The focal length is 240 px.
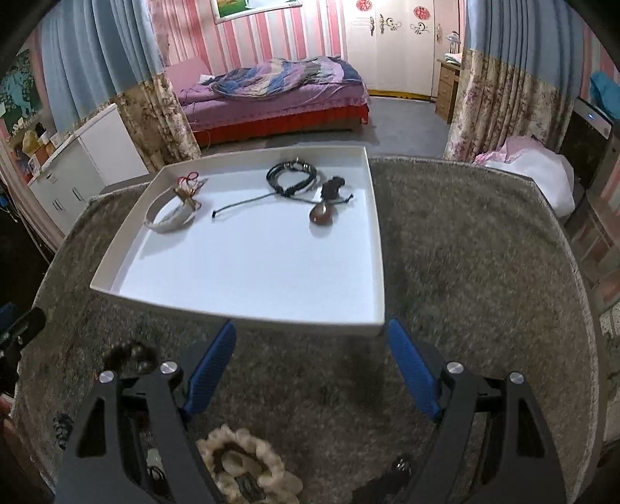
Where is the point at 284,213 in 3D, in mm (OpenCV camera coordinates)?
(-31, -49, 279)

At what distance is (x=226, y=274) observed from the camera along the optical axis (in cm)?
23.6

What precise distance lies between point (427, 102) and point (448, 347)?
3655 millimetres

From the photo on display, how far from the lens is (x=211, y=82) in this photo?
2.144 metres

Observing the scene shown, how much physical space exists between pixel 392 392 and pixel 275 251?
175mm

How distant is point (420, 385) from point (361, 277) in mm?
150

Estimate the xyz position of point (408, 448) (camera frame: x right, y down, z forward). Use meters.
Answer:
(0.074, 0.147, 0.126)

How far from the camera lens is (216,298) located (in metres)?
0.221

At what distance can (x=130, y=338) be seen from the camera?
0.197 metres

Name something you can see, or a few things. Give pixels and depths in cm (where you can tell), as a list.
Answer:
- fluffy cream ring [248, 461]
- brown teardrop pendant [321, 215]: 25.7 cm
- white tray [240, 314]

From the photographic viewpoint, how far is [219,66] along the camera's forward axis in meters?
2.816

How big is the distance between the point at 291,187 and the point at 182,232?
0.155 metres

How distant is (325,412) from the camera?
0.504 ft

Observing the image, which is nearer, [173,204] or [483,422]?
[483,422]

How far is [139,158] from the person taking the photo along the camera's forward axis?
1.025 metres

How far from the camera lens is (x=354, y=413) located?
15.1cm

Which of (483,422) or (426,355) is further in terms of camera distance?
(483,422)

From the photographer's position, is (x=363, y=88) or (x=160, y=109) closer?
(x=160, y=109)
